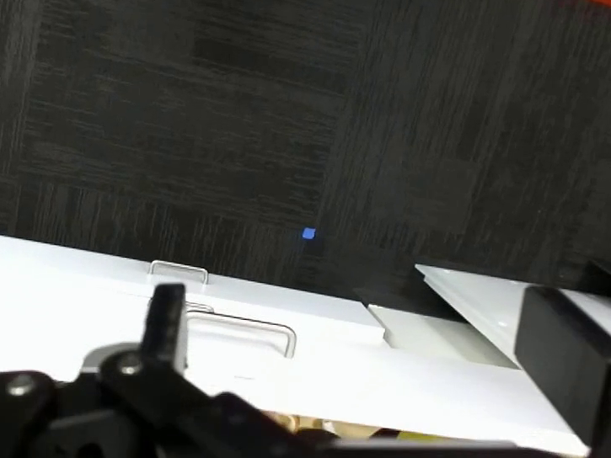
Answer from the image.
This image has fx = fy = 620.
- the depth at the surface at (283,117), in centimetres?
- 130.4 cm.
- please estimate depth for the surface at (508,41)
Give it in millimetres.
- 1373 mm.
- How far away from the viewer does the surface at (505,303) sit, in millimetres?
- 1316 mm.
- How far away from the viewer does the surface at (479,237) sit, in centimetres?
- 147.6 cm.
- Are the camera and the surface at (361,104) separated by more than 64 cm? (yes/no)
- Yes.
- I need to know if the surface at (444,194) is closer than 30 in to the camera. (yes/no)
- No.
